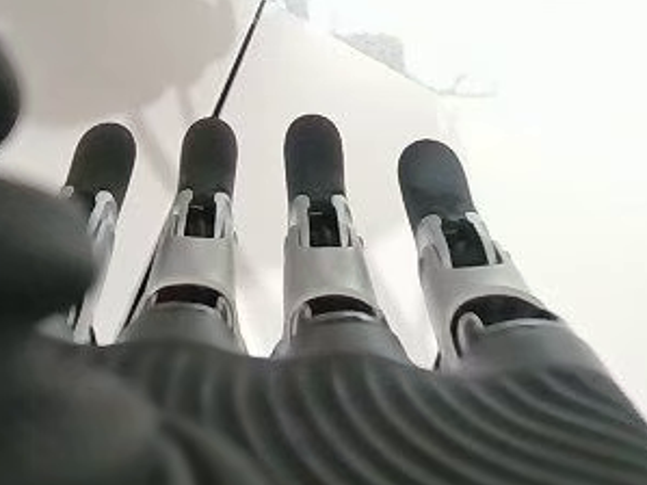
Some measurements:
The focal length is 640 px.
Q: Find the depth of the spot at pixel (364, 92).
[1] 124 millimeters
[2] 228 millimeters
[3] 418 millimeters
[4] 67 millimeters
A: 3
Q: please estimate depth for the spot at pixel (606, 1)
[1] 294 millimeters
[2] 151 millimeters
[3] 573 millimeters
[4] 1115 millimeters
A: 3
Q: Report the point-to-point distance between the spot at pixel (403, 7) and the spot at pixel (613, 100).
[1] 94 millimeters
[2] 974 millimeters
[3] 446 millimeters
[4] 204 millimeters
A: 4
